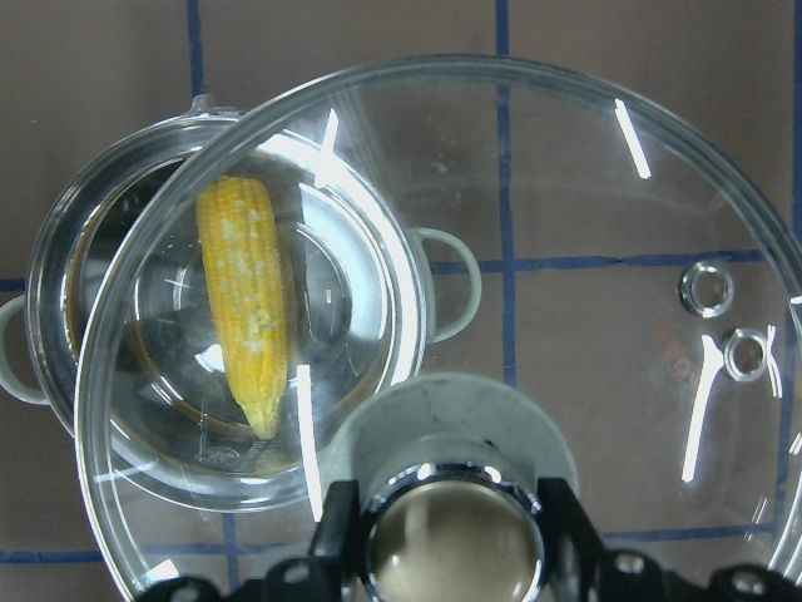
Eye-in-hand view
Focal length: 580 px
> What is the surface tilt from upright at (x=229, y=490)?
85°.
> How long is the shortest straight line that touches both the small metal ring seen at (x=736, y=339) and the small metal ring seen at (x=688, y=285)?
19 millimetres.
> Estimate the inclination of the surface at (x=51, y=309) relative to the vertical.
49°.
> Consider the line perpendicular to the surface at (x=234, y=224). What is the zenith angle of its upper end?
19°.
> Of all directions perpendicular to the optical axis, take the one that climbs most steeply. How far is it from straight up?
84°.
